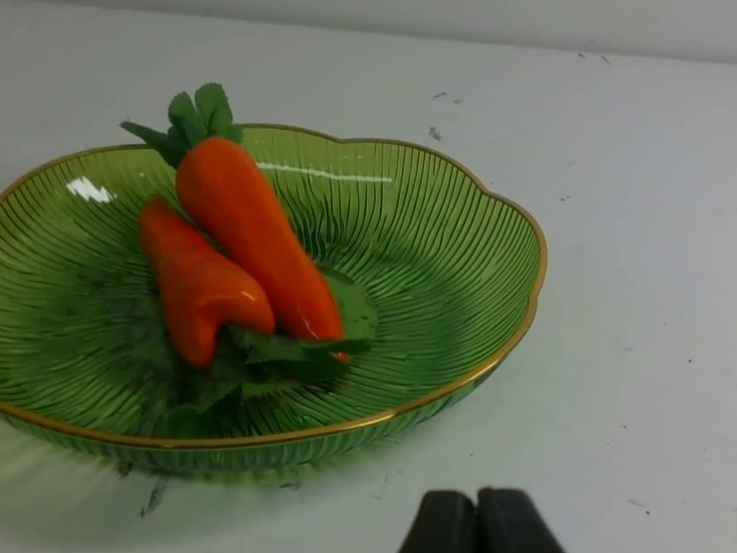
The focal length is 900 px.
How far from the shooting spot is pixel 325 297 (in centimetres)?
36.8

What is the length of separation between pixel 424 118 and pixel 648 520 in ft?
1.125

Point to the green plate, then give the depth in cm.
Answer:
(437,227), 42.9 cm

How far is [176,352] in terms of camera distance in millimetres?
377

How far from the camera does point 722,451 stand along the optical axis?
330 millimetres

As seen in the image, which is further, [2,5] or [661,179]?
[2,5]

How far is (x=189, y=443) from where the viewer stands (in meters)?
0.275

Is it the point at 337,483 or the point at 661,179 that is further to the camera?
the point at 661,179

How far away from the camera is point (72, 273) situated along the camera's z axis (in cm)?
40.6

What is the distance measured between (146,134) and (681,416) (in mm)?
275

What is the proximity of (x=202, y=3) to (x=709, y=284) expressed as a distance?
0.472m

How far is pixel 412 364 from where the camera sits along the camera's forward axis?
14.51 inches

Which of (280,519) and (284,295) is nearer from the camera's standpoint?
(280,519)

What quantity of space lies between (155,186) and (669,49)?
17.01 inches

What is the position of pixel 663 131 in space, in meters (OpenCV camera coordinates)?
(0.189, -0.093, 0.573)

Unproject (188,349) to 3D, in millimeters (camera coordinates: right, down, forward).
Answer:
(-70, 29, 359)

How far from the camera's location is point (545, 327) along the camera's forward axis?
39.6 centimetres

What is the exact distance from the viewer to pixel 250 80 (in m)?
0.627
